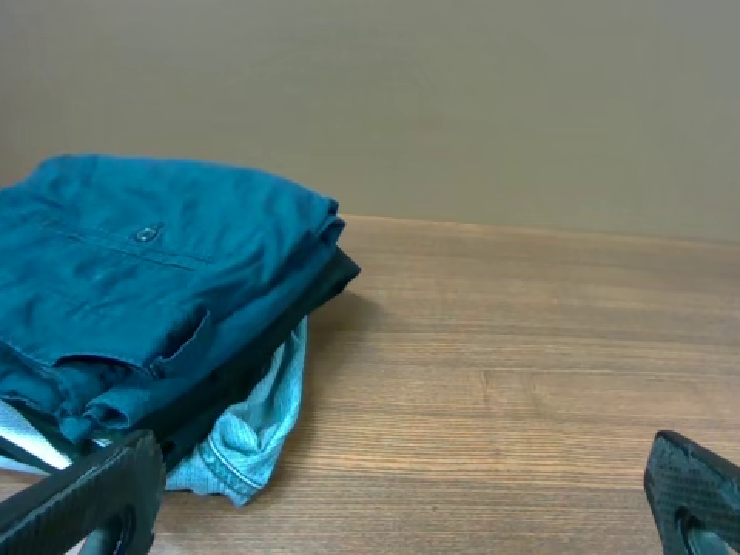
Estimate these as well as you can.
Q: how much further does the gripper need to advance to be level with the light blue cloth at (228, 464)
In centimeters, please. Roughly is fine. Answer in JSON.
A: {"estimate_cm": 12}
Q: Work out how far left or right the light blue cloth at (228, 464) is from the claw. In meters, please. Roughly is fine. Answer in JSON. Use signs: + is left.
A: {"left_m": 0.09}
